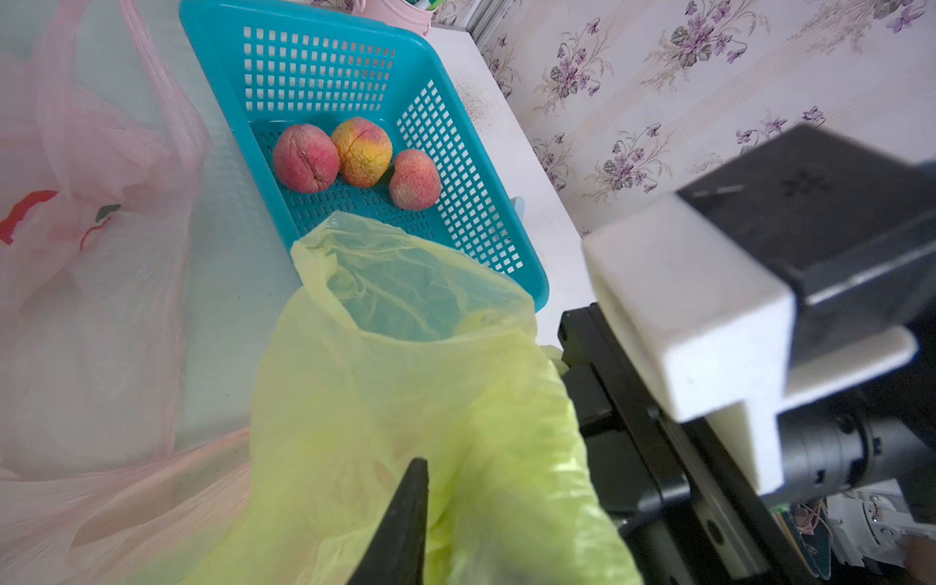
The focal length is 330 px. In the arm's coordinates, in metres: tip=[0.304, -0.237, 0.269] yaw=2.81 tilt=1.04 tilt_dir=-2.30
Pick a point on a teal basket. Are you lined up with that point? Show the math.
Teal basket: at (297, 64)
Spot straight below the gripper: (461, 474)
Gap right in the image ≈ -0.085 m
Gap up in the image ≈ 0.347 m
Image right, in the arm's axes = (cos(yaw), sin(yaw)) = (cos(2.81), sin(2.81)) = (-0.946, 0.326)
Image up, in the arm's axes = (-sin(yaw), cos(yaw)) = (-0.326, -0.946)
Move = gap right × image right + gap up × image up = -0.085 × (-0.946, 0.326) + 0.347 × (-0.326, -0.946) = (-0.033, -0.356) m
New position = tip + move = (0.304, -0.237) + (-0.033, -0.356) = (0.271, -0.593) m
Distance to move = √((-0.033)² + (-0.356)²) = 0.358 m
Lined up (within 0.02 m)? 0.358 ≥ 0.02, so no
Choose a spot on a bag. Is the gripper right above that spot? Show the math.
Bag: at (99, 185)
Spot straight below the gripper: (461, 474)
Gap right in the image ≈ -0.191 m
Gap up in the image ≈ 0.188 m
Image right, in the arm's axes = (cos(yaw), sin(yaw)) = (cos(2.81), sin(2.81)) = (-0.946, 0.326)
Image up, in the arm's axes = (-sin(yaw), cos(yaw)) = (-0.326, -0.946)
Move = gap right × image right + gap up × image up = -0.191 × (-0.946, 0.326) + 0.188 × (-0.326, -0.946) = (0.119, -0.240) m
New position = tip + move = (0.304, -0.237) + (0.119, -0.240) = (0.423, -0.477) m
Distance to move = √(0.119² + (-0.240)²) = 0.268 m
Lined up (within 0.02 m)? 0.268 ≥ 0.02, so no
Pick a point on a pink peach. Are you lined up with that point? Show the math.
Pink peach: at (307, 161)
Spot straight below the gripper: (461, 474)
Gap right in the image ≈ -0.054 m
Gap up in the image ≈ 0.249 m
Image right, in the arm's axes = (cos(yaw), sin(yaw)) = (cos(2.81), sin(2.81)) = (-0.946, 0.326)
Image up, in the arm's axes = (-sin(yaw), cos(yaw)) = (-0.326, -0.946)
Move = gap right × image right + gap up × image up = -0.054 × (-0.946, 0.326) + 0.249 × (-0.326, -0.946) = (-0.030, -0.253) m
New position = tip + move = (0.304, -0.237) + (-0.030, -0.253) = (0.274, -0.490) m
Distance to move = √((-0.030)² + (-0.253)²) = 0.255 m
Lined up (within 0.02 m)? 0.255 ≥ 0.02, so no
